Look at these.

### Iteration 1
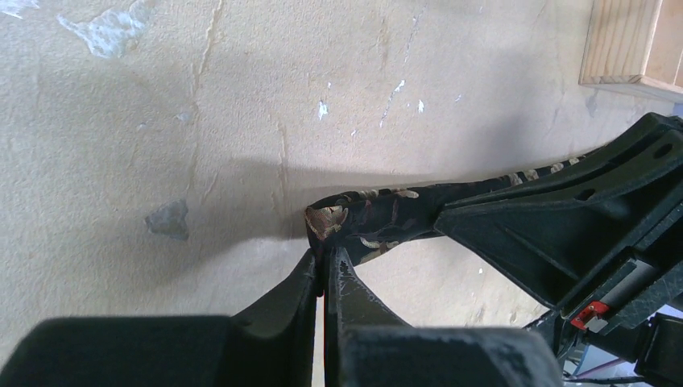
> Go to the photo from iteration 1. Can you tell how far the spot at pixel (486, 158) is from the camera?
26.7 cm
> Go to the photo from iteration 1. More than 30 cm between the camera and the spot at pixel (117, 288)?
no

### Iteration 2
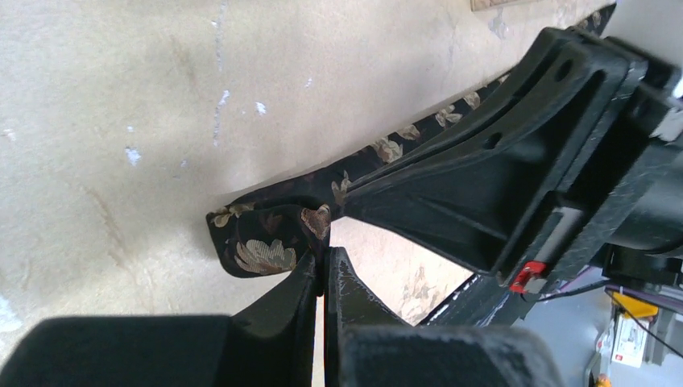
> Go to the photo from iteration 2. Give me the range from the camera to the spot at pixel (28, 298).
14.7 cm
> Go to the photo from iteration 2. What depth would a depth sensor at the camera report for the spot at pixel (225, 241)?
18.2 cm
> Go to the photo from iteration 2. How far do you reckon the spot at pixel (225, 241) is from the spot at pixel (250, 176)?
4.1 cm
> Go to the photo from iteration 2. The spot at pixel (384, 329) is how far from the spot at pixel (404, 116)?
25.8 cm
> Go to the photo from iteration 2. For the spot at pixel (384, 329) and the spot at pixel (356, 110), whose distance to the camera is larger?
the spot at pixel (356, 110)
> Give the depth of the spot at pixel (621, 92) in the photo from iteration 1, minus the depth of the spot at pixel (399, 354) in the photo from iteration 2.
35.9 cm
